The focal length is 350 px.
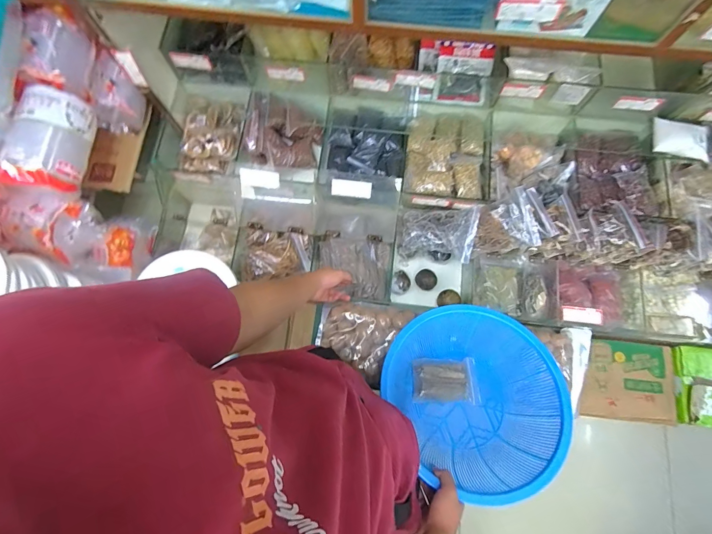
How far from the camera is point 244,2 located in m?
0.571

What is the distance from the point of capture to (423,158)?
86.2cm

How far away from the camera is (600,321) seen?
2.631 feet

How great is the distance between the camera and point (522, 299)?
0.830 m

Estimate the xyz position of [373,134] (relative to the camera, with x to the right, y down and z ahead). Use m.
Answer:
(0.044, -0.324, 0.853)

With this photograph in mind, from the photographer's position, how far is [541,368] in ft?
2.358

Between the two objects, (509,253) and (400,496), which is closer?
(400,496)

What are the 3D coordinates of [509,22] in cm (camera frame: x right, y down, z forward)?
(23.5, -37.4, 53.3)

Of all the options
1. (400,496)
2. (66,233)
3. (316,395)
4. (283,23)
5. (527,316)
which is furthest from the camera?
(527,316)

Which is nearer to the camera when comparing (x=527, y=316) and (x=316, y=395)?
(x=316, y=395)

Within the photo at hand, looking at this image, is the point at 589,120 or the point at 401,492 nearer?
the point at 401,492

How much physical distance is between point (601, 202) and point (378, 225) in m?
0.526

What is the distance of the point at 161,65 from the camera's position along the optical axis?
830 mm

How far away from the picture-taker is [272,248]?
895mm

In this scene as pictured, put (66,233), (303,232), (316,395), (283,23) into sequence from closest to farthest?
(316,395) → (283,23) → (66,233) → (303,232)

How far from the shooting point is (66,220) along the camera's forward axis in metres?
0.685

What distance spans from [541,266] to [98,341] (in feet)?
2.905

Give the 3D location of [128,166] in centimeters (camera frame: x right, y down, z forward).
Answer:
(-54.4, -24.0, 83.3)

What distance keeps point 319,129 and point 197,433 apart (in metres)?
0.825

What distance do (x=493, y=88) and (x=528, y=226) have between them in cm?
32.3

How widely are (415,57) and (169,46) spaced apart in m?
0.569

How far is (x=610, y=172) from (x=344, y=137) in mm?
647

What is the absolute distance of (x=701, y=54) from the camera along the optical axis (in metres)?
0.539
